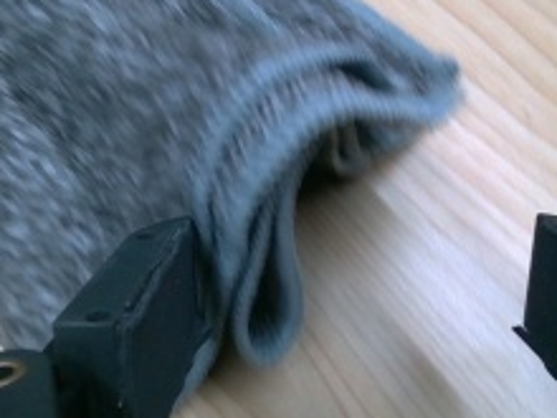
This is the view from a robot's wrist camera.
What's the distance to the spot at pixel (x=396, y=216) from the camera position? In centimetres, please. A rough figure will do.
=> About 14 centimetres
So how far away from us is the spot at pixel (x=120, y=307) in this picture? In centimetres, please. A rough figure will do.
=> About 7 centimetres
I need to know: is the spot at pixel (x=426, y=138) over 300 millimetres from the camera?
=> No
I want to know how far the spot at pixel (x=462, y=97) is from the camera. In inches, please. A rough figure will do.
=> About 6 inches
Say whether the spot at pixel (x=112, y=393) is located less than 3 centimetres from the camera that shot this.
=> No
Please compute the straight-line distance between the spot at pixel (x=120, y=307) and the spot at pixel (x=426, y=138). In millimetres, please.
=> About 113 millimetres
